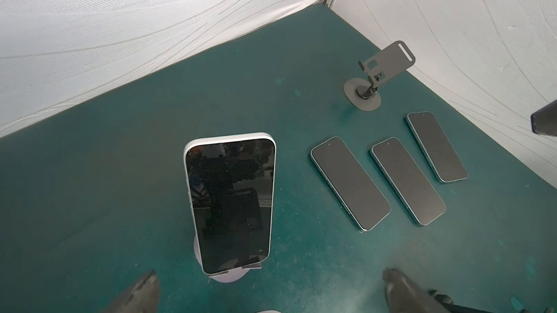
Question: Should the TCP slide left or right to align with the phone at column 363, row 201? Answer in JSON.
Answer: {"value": "right"}

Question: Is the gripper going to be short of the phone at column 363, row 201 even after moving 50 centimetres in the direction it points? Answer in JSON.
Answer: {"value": false}

